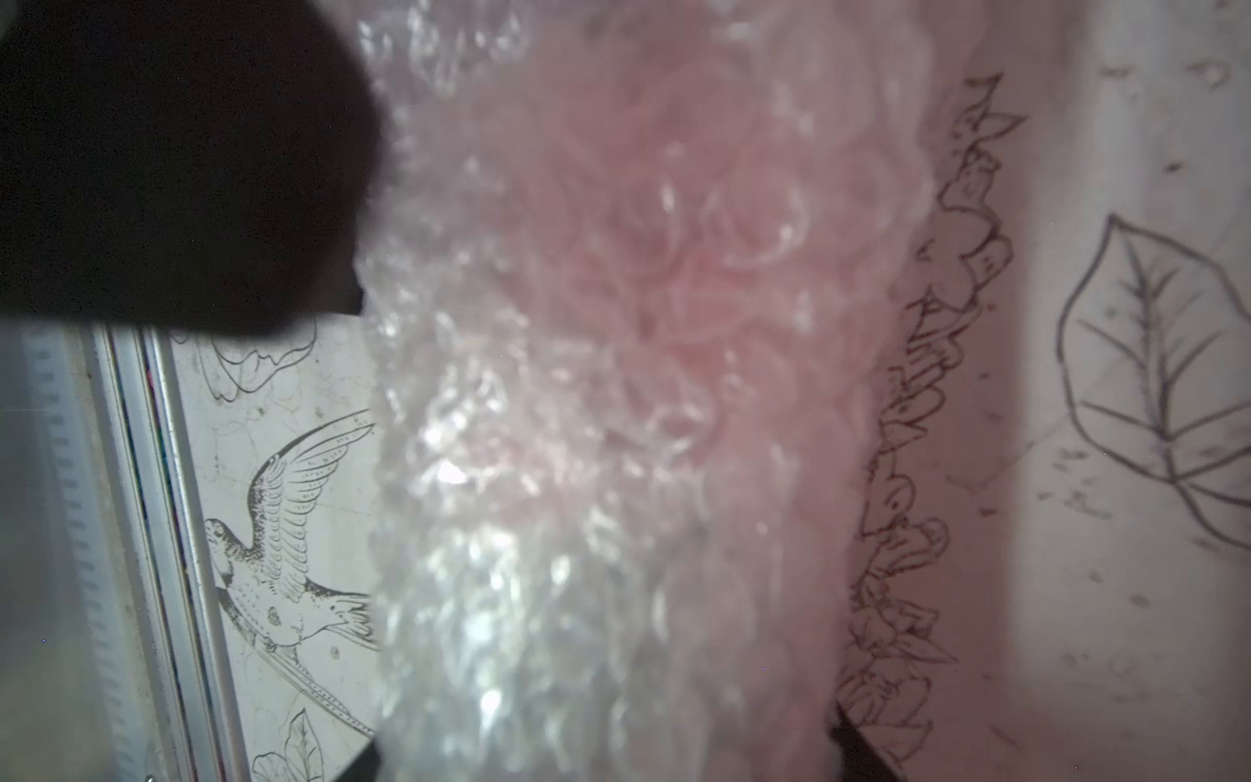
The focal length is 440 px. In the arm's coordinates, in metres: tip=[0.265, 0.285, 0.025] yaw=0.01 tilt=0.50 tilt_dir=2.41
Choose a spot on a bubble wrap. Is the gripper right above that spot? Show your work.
Bubble wrap: pixel (571, 598)
Where the gripper would land: (646, 587)
Gap right in the picture ~ 0.007 m (measured parallel to the ground, though from here the point appears left of the landing spot)
Gap up in the picture ~ 0.030 m (measured parallel to the ground, though from here the point appears below the landing spot)
Picture right, in the arm's axes = (cos(yaw), sin(yaw)) = (cos(0.01), sin(0.01)) = (1.000, 0.010)
Picture up, in the arm's axes = (-sin(yaw), cos(yaw)) = (-0.010, 1.000)
Move = gap right * picture right + gap up * picture up = 0.007 * (1.000, 0.010) + 0.030 * (-0.010, 1.000) = (0.007, 0.030) m
New position = tip + move = (0.265, 0.285) + (0.007, 0.030) = (0.272, 0.315) m
Distance to move = sqrt(0.007**2 + 0.030**2) = 0.031 m
Lined up (within 0.02 m)? 0.031 >= 0.02, so no
